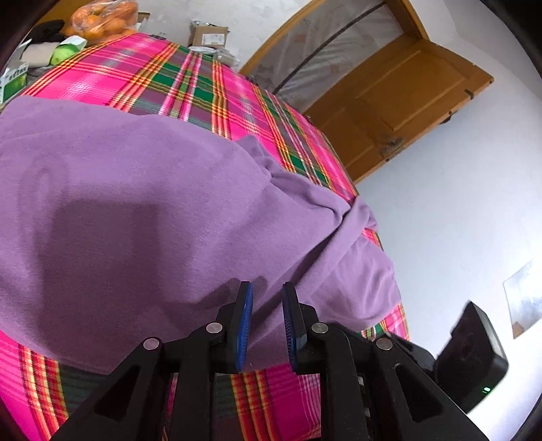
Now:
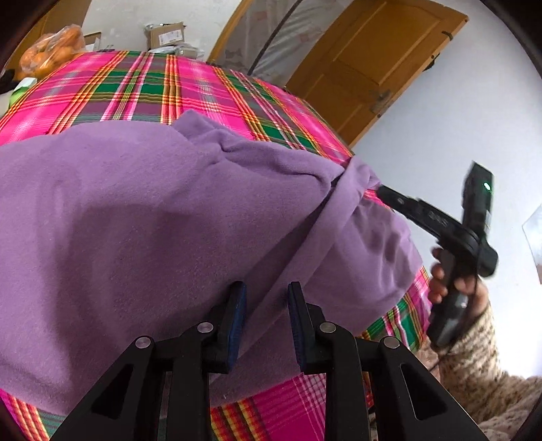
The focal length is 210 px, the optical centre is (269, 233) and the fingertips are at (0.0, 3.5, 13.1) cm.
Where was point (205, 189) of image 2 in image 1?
[257, 204]
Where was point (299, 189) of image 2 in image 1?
[321, 218]
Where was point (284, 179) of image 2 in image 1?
[312, 209]
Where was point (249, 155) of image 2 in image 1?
[288, 184]
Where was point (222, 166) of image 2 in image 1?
[270, 188]
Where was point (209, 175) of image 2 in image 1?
[262, 193]
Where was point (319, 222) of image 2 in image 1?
[328, 246]
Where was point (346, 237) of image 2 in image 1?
[343, 263]
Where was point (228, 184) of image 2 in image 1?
[276, 205]
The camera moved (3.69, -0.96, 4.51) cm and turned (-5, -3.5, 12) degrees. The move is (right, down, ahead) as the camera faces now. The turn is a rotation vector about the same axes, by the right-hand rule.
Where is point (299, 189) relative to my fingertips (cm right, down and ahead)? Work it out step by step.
In image 1: (321, 218)
Lens distortion: small
Without the rotation = (321, 218) rotated by (5, 3.5, -12) degrees = (329, 187)
Parallax in x = 329 − 299 = 30 px
Pixels from centre = 329 − 269 = 60 px
Depth = (focal length × move right − pixels from centre × move ahead) / parallax = (210 × 3.69 − 60 × 4.51) / 30 = (774.9 − 270.6) / 30 = 504.3 / 30 = 16.8 cm
Right of the camera = (x − centre x) × depth / focal length = (299 − 269) × 16.8 / 210 = 2.4 cm
Down from the camera = (y − centre y) × depth / focal length = (189 − 233) × 16.8 / 210 = -3.5 cm
From the fingertips = (right, down, depth) − fingertips = (2.4, -3.5, 16.8) − (0.0, 3.5, 13.1) = (2.4, -7.0, 3.7) cm
If I closed now, would that point be between the fingertips? no
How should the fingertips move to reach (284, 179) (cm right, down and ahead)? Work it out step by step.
In image 1: (312, 209)
Lens distortion: small
Without the rotation = (312, 209) rotated by (5, 3.5, -12) degrees = (318, 180)
Parallax in x = 318 − 284 = 34 px
Pixels from centre = 318 − 269 = 49 px
Depth = (focal length × move right − pixels from centre × move ahead) / parallax = (210 × 3.69 − 49 × 4.51) / 34 = (774.9 − 220.99) / 34 = 553.91 / 34 = 16.3 cm
Right of the camera = (x − centre x) × depth / focal length = (284 − 269) × 16.3 / 210 = 1.2 cm
Down from the camera = (y − centre y) × depth / focal length = (179 − 233) × 16.3 / 210 = -4.2 cm
From the fingertips = (right, down, depth) − fingertips = (1.2, -4.2, 16.3) − (0.0, 3.5, 13.1) = (1.2, -7.7, 3.2) cm
If I closed now, would that point be between the fingertips? no
